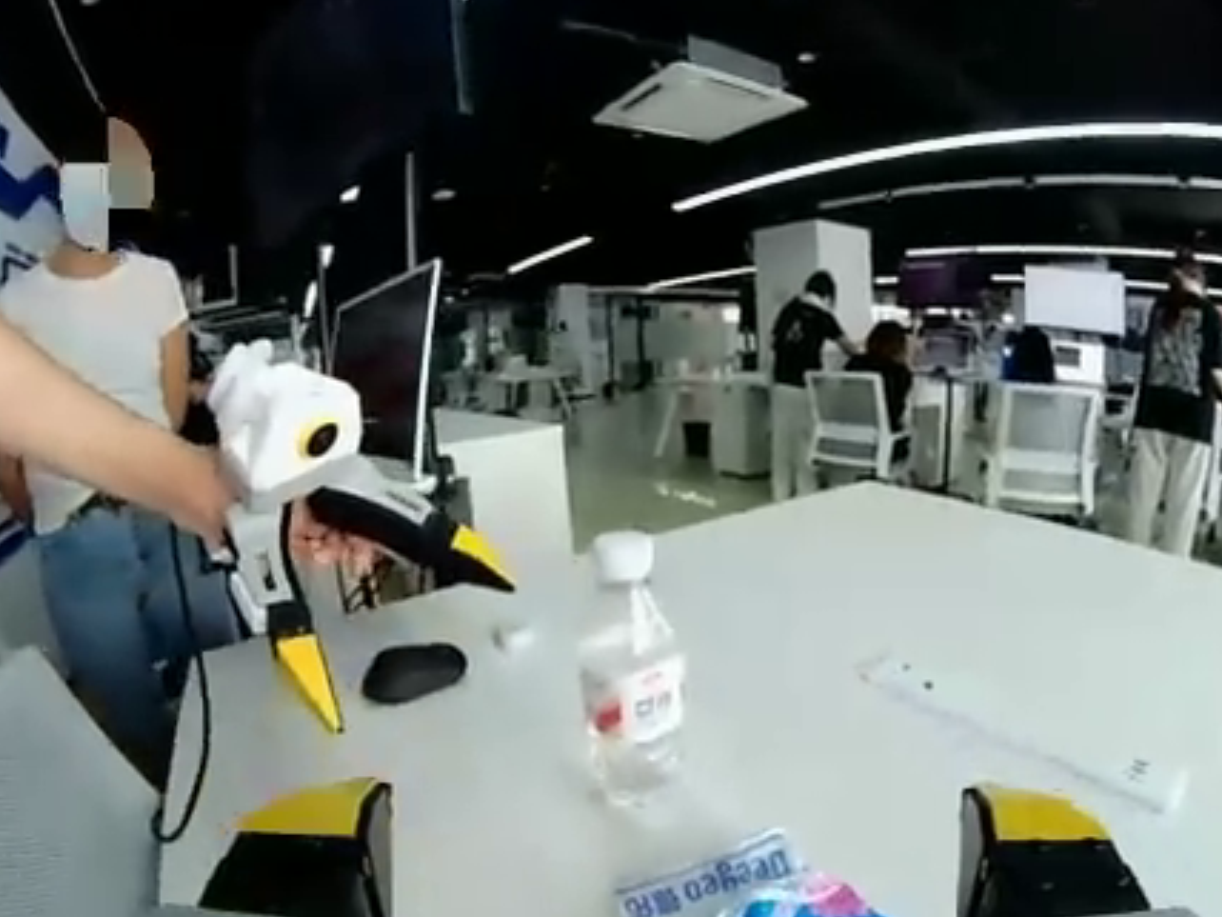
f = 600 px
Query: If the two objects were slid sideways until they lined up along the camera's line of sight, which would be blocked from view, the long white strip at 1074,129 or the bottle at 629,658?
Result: the long white strip
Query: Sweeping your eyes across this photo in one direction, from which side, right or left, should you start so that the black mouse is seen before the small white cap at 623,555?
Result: left
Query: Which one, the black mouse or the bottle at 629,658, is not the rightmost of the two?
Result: the black mouse
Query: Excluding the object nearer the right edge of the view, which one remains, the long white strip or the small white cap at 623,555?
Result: the small white cap
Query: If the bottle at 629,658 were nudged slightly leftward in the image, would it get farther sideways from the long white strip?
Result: yes
